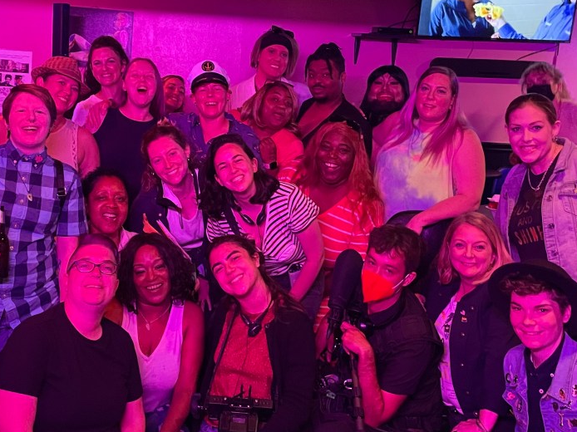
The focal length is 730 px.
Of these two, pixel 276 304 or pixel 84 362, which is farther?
pixel 276 304

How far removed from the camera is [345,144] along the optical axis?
3.50 meters

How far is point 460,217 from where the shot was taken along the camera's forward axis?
306 cm

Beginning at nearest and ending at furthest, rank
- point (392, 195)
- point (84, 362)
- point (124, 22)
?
point (84, 362), point (392, 195), point (124, 22)

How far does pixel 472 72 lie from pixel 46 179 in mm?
4475

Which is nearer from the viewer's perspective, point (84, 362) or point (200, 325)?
point (84, 362)

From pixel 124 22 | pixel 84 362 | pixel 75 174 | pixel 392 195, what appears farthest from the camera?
pixel 124 22

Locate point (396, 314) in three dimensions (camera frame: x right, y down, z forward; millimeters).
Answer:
(433, 393, 3004)

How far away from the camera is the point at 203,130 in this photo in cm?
363

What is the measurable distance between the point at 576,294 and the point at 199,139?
1852mm

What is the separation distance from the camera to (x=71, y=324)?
93.7 inches

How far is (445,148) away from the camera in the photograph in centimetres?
355

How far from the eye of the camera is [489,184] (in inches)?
235

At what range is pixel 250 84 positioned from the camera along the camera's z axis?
4.82 metres

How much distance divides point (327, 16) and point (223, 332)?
3933 millimetres

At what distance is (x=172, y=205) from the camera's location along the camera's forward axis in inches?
127

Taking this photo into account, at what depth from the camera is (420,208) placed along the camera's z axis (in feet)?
11.6

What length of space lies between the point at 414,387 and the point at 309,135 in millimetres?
1879

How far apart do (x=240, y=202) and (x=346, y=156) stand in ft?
2.11

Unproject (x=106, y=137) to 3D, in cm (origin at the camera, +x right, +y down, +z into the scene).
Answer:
(-95, -41, 374)

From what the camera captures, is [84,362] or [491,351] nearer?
[84,362]

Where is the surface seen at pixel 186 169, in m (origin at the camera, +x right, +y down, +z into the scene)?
(-0.45, -0.21, 3.23)

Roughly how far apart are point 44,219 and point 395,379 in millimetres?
1509
